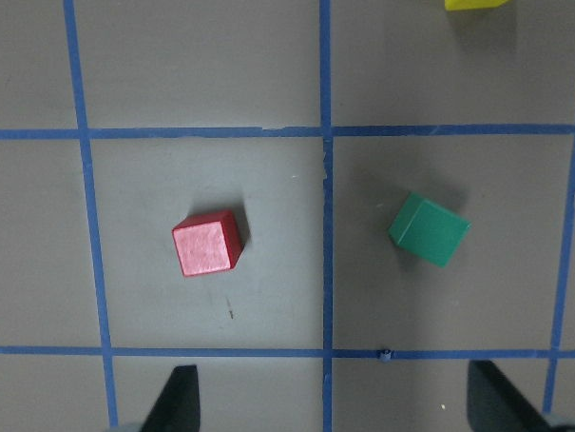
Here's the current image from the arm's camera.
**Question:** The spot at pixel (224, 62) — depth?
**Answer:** 41.3 centimetres

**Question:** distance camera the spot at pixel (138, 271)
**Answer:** 46.6 centimetres

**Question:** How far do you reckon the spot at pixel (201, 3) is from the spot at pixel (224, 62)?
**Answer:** 5.5 centimetres

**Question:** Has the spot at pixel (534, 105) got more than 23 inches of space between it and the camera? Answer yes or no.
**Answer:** no

